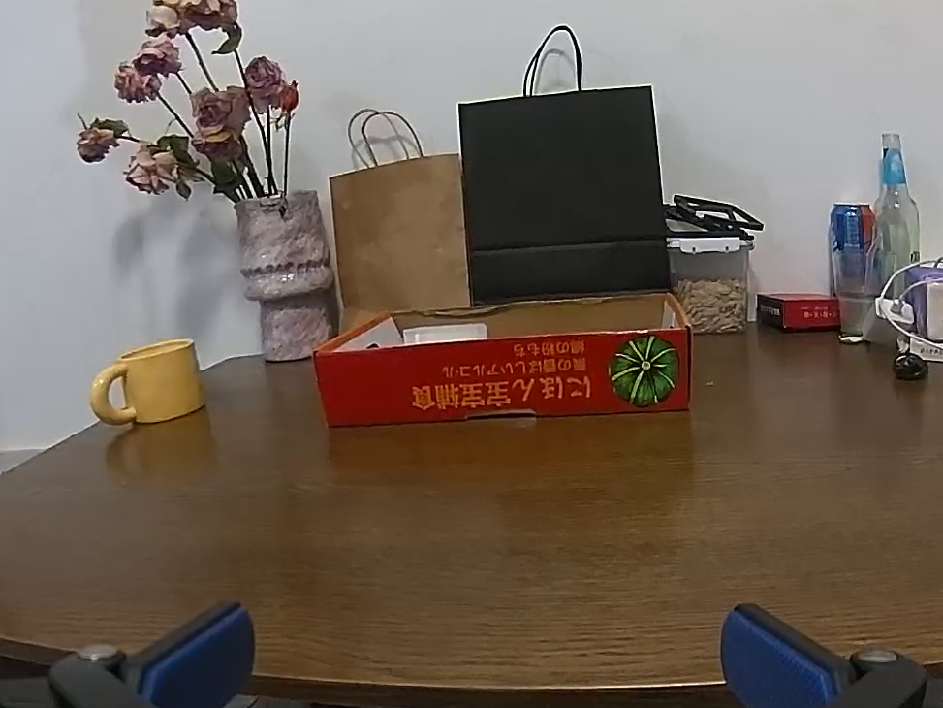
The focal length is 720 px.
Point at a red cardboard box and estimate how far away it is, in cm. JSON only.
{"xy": [614, 354], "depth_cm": 58.3}
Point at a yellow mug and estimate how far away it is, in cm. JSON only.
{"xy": [162, 384], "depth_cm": 74.2}
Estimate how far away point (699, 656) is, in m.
0.281
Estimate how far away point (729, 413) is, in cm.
57.5
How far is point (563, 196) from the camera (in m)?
0.869
